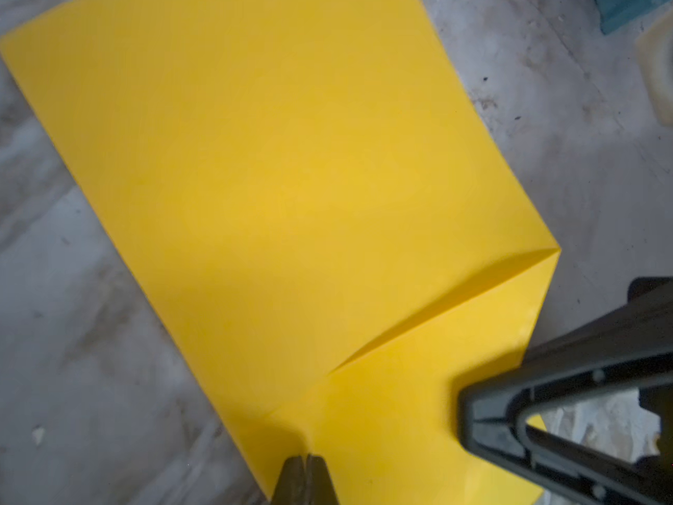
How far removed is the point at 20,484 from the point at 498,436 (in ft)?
0.380

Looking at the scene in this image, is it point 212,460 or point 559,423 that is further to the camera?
point 559,423

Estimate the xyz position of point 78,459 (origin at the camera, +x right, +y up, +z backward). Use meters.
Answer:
(-0.061, -0.045, -0.075)

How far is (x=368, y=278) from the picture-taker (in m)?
0.106

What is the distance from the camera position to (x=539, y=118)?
0.513 feet

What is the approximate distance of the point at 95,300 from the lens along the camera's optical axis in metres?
0.080

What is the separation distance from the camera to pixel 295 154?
101 mm

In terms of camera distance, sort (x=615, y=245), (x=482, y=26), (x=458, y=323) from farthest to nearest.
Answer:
(x=615, y=245), (x=482, y=26), (x=458, y=323)

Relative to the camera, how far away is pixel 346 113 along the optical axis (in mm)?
110

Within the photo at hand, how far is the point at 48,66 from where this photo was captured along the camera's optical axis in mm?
81

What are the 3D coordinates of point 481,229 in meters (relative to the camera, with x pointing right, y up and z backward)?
(0.049, 0.007, -0.127)

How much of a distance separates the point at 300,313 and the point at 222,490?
0.049 metres

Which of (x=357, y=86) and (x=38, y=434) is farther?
(x=357, y=86)

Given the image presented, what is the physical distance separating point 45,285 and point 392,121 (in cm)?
10.5

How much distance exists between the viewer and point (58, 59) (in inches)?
3.21

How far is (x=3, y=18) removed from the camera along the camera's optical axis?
78 mm

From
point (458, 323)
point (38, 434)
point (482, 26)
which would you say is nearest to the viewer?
point (38, 434)

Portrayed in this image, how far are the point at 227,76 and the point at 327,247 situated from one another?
0.051 metres

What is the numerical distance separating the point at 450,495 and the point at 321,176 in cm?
9.9

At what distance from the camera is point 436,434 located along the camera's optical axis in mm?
105

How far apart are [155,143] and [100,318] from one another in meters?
0.043

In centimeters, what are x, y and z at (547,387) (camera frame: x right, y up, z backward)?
(5.3, -3.2, -9.2)

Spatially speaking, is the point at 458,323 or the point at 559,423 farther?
the point at 559,423
